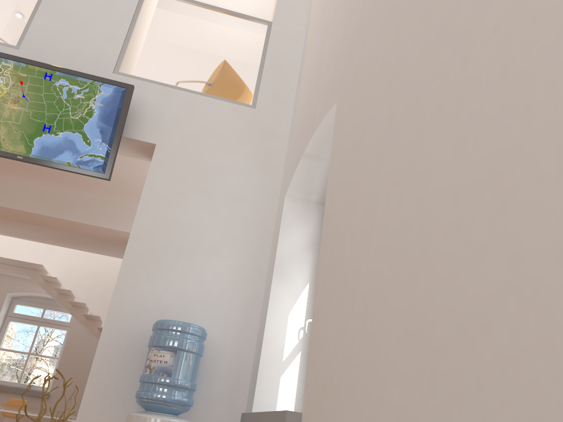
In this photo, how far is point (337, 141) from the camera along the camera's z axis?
2.48 m

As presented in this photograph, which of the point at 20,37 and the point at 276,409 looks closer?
the point at 276,409

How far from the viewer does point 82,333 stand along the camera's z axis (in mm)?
9375

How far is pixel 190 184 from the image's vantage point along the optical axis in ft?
13.4

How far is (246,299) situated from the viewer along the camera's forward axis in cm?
382

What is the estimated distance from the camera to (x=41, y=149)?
3.83m

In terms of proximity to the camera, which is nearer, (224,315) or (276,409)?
(276,409)

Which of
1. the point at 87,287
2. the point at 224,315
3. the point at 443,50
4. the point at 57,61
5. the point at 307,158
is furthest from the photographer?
the point at 87,287

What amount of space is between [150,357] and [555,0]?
2.96 m

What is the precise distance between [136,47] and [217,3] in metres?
3.77

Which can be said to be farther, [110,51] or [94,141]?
[110,51]

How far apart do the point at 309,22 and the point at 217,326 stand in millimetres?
3083

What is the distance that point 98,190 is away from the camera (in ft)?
20.5

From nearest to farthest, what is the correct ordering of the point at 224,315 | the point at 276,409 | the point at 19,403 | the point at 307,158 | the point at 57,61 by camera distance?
1. the point at 276,409
2. the point at 307,158
3. the point at 224,315
4. the point at 57,61
5. the point at 19,403

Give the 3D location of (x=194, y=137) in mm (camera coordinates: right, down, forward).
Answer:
(-763, -643, 4268)

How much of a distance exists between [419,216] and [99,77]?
3421mm

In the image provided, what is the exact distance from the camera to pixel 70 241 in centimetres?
836

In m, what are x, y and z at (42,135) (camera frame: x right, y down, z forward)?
(-1.89, -0.59, 3.84)

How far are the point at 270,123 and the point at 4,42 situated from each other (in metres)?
2.42

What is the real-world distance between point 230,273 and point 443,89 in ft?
9.16

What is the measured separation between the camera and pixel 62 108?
390cm

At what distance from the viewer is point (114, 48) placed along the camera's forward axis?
4442 millimetres

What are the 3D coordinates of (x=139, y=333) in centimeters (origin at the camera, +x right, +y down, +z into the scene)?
(-104, 89, 355)
